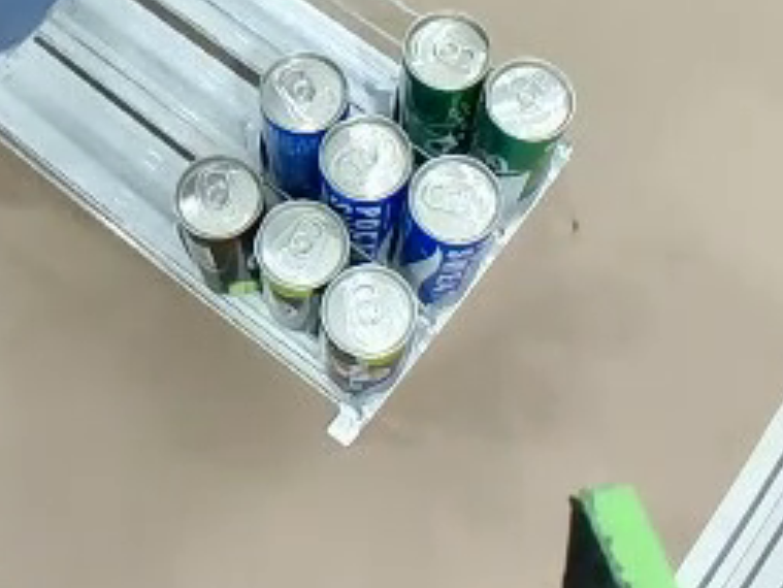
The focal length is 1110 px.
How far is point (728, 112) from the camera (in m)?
0.761
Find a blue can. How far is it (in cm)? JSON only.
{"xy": [450, 199], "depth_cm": 59.6}
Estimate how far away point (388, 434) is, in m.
0.690
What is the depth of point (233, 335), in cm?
71.8
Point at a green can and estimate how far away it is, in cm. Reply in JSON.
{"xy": [444, 54], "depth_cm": 62.9}
